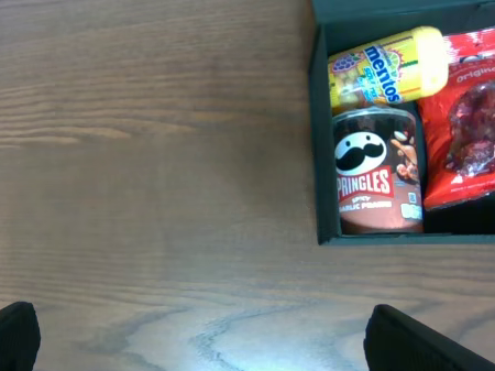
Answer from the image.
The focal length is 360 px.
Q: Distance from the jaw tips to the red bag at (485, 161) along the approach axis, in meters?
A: 0.194 meters.
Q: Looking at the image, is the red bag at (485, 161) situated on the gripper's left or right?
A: It's right for the red bag at (485, 161).
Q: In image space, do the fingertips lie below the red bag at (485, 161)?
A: Yes.
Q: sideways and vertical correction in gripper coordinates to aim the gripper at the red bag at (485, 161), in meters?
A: Shift 0.228 meters right and 0.026 meters down.
